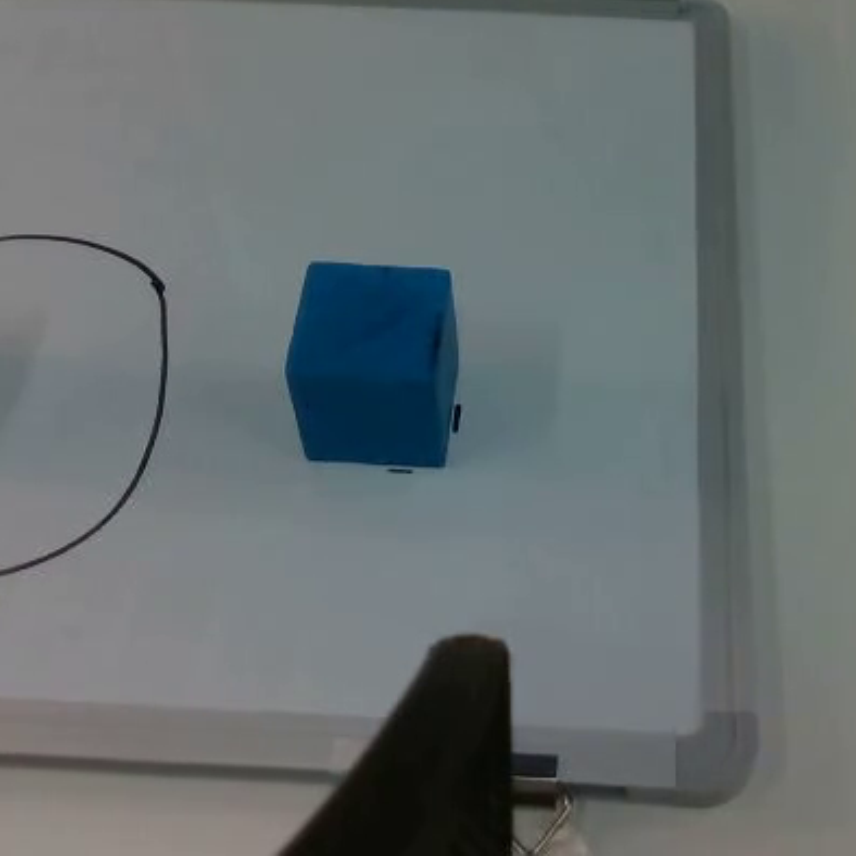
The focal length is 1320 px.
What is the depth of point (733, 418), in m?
0.48
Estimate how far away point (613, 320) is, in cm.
50.8
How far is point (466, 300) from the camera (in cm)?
51.4
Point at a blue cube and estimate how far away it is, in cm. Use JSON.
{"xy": [372, 363], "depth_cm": 42.7}
